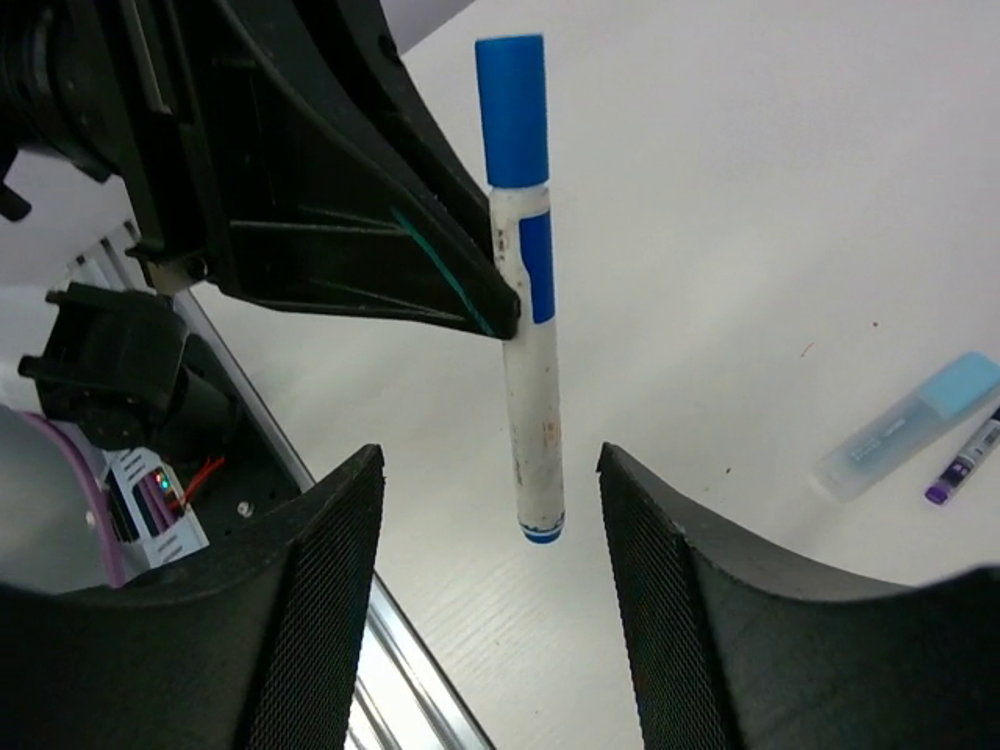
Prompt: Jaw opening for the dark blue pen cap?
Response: 1.4 centimetres

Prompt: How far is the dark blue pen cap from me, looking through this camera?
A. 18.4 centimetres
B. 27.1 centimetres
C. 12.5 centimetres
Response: C

